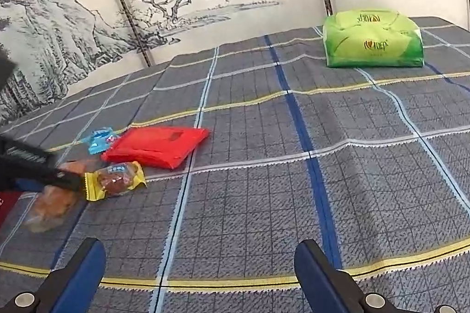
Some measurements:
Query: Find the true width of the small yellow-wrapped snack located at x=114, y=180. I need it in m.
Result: Approx. 0.028 m
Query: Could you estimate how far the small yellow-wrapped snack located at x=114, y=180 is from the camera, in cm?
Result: Approx. 24.9 cm
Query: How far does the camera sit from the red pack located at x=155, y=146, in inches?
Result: Approx. 11.0 in
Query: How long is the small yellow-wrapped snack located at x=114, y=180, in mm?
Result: Approx. 56 mm
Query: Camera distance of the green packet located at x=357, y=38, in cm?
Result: Approx. 28.2 cm
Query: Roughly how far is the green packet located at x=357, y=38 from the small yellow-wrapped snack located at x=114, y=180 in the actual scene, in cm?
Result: Approx. 32.0 cm
